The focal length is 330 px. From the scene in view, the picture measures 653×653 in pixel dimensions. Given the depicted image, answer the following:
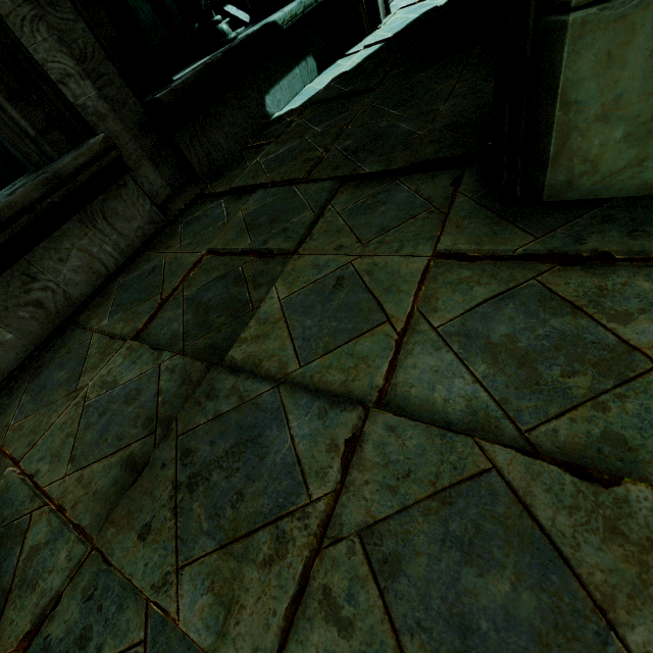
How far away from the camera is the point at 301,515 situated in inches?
38.4

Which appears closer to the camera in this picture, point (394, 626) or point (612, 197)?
point (394, 626)

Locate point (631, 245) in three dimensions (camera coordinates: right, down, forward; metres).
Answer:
(1.08, -0.29, 1.16)

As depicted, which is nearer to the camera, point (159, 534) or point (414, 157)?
point (159, 534)

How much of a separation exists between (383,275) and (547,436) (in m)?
0.89

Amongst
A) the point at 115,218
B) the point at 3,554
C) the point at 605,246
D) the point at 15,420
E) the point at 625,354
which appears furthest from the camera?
the point at 115,218

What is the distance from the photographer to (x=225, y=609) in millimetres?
894

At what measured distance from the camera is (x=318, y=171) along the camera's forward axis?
2428 millimetres

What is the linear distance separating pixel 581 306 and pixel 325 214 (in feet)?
4.79

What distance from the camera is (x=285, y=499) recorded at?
102 centimetres

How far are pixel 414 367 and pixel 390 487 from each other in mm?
431

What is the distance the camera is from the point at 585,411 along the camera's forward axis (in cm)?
94

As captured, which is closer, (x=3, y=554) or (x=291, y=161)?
(x=3, y=554)

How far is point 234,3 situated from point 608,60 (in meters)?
13.2

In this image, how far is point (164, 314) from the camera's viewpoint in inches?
81.3

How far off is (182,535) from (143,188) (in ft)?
8.92

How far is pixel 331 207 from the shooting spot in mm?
2129

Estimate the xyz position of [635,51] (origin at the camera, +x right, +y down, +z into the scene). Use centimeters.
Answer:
(94, -84, 100)

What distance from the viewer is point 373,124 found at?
262cm

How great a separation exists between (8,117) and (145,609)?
2.83 metres

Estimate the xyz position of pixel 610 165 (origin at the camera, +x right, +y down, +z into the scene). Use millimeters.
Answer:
(1086, -614, 1248)

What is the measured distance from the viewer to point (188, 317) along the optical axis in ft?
6.40

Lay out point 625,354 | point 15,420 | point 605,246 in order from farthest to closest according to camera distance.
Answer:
1. point 15,420
2. point 605,246
3. point 625,354
